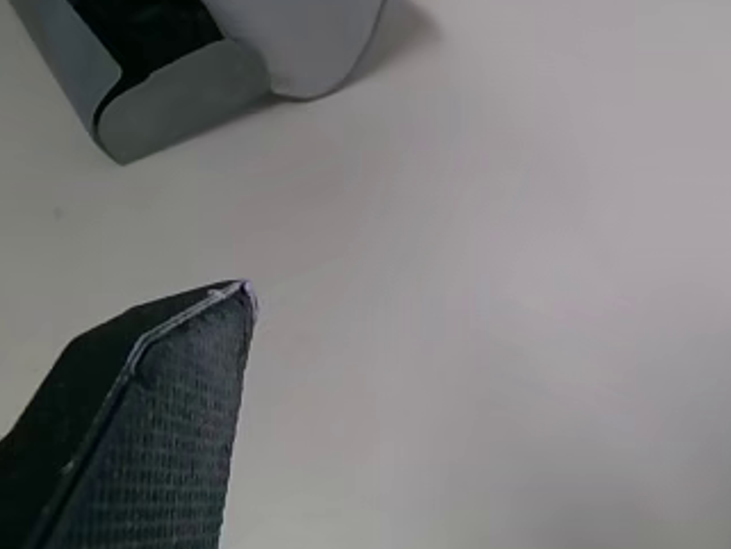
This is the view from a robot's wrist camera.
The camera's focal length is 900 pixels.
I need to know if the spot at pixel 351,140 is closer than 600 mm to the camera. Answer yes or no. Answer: Yes
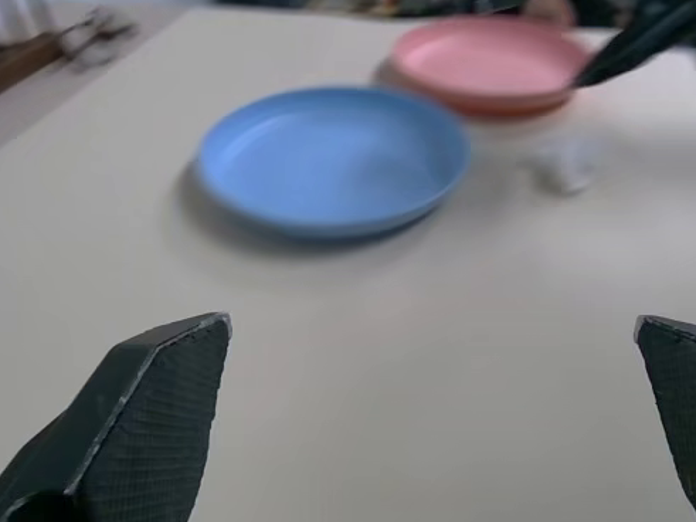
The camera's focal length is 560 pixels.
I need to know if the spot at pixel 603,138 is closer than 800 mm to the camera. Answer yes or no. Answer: Yes
